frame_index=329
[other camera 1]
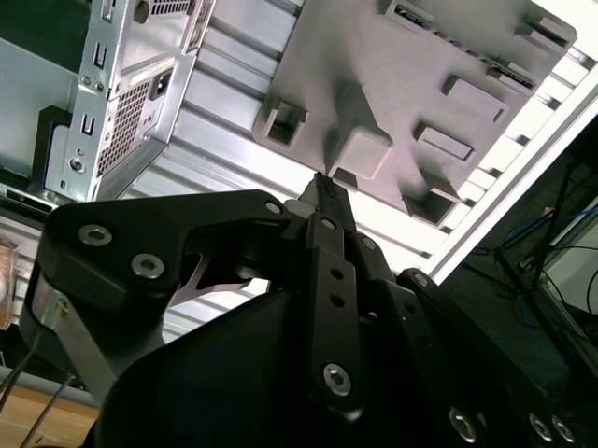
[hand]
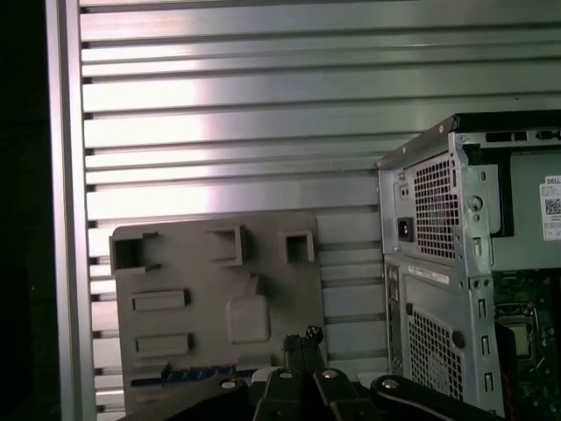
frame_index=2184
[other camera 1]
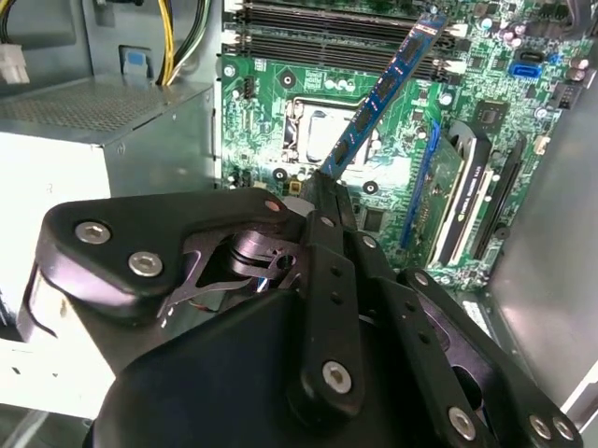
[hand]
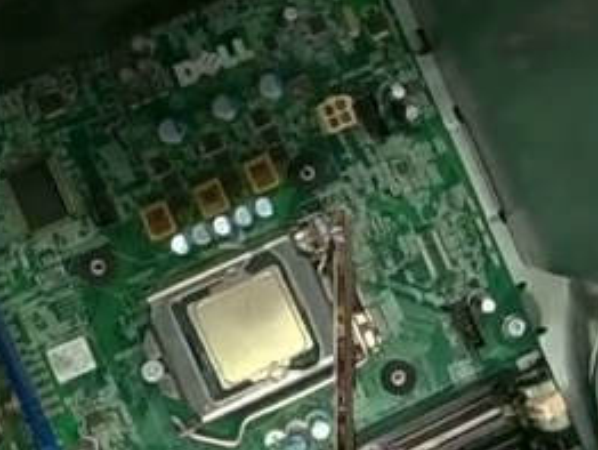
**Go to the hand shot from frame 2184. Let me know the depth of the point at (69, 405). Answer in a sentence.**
I'd say 29.6cm.

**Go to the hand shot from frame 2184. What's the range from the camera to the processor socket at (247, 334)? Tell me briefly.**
Around 29.6cm.

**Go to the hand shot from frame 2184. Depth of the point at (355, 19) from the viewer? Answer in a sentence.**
I'd estimate 30.0cm.

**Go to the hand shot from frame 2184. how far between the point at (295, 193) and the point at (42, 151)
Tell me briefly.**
Just about 8.4cm.

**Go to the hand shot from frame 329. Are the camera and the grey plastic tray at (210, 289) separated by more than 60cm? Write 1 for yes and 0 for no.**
0

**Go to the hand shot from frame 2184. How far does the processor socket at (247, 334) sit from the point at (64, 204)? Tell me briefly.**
Best guess: 7.3cm.

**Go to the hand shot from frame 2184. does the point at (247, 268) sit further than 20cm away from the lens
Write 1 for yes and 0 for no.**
1

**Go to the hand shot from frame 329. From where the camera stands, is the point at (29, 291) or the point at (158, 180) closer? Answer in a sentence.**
That would be the point at (158, 180).

